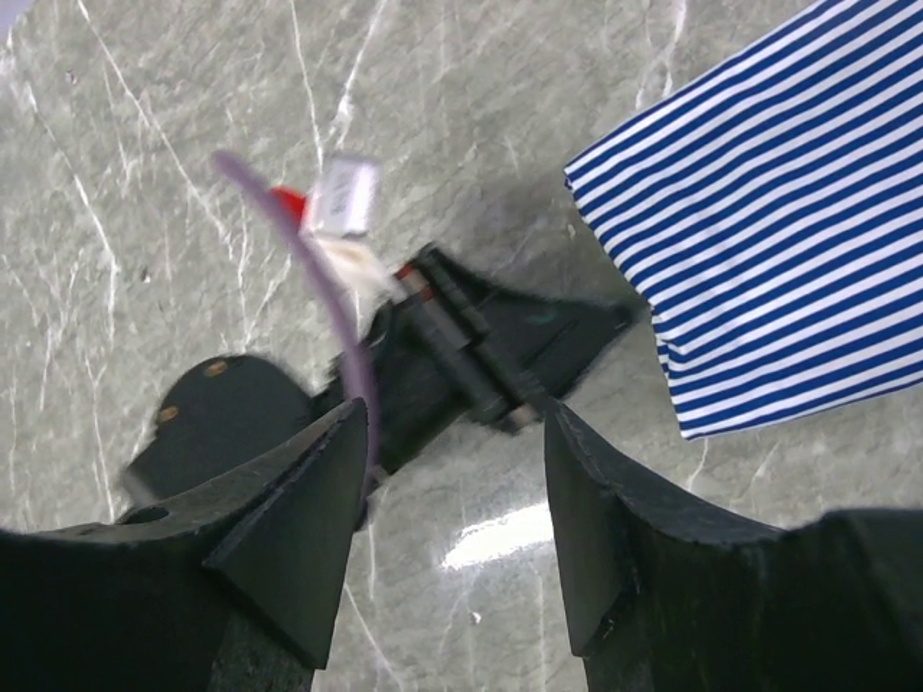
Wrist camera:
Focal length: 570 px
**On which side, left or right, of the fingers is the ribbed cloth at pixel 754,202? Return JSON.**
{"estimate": "right"}

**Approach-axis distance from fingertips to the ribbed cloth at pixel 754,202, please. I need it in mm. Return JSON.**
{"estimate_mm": 166}

